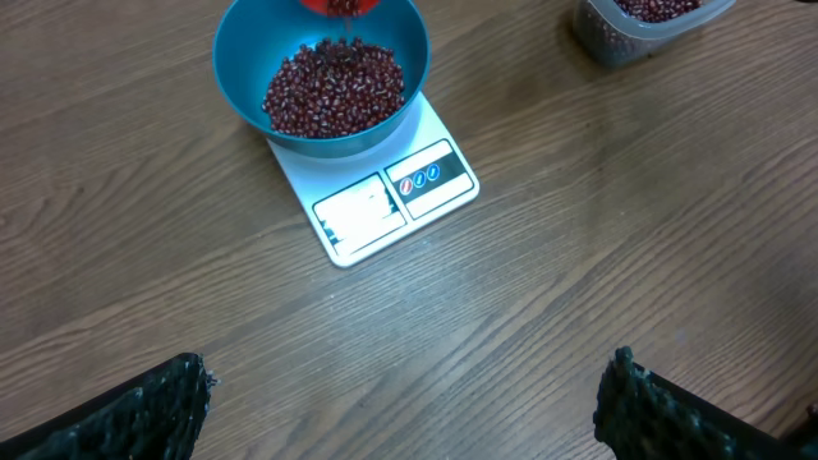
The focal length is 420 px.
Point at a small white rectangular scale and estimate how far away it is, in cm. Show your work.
Position in the image: (373, 193)
Endpoints: (304, 207), (447, 131)
Span in pixels = sqrt((447 - 304)^2 + (207 - 131)^2) = 162 px
Physical span ≈ 15.1 cm
Depth = focal length * physical span / span in pixels = 420 * 15.1 / 162 = 39.1 cm
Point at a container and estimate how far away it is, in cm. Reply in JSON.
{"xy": [617, 38], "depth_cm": 40.2}
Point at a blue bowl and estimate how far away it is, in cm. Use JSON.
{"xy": [265, 27], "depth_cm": 35.7}
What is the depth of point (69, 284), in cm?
35.7
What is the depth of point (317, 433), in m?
0.331
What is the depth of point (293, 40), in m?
0.383
